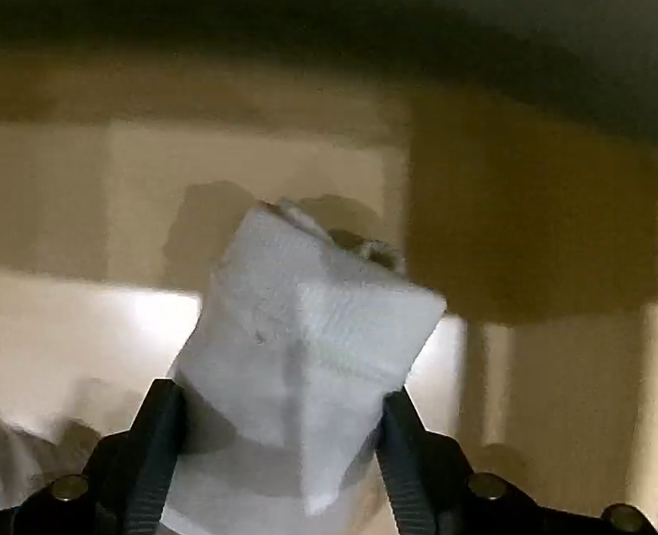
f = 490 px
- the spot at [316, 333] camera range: 10 centimeters
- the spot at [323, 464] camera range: 10 centimeters
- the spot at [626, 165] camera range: 12 centimeters
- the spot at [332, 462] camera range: 10 centimeters
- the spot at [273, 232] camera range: 10 centimeters
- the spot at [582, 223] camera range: 14 centimeters
